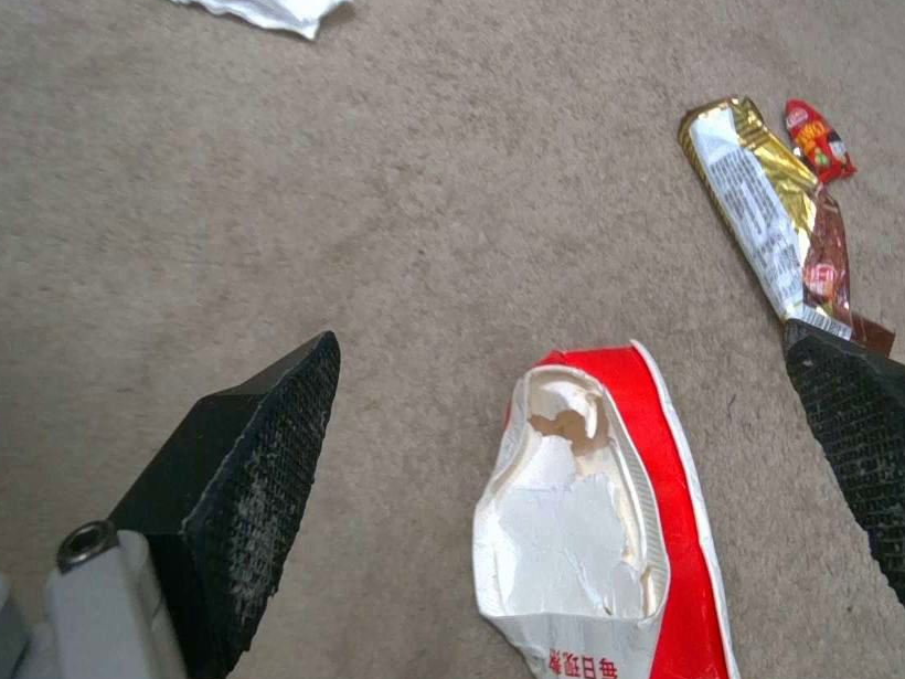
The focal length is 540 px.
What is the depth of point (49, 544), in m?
0.222
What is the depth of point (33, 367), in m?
0.251
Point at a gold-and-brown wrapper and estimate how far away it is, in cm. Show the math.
Pixel: (780, 214)
Edge pixels: (746, 256), (835, 205)
Size in pixels = √((835 - 746)² + (256 - 205)²) = 103 px
Actual size ≈ 6.4 cm
Depth = focal length × actual size / size in pixels = 540 × 6.4 / 103 = 33.6 cm
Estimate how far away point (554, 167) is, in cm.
37.3
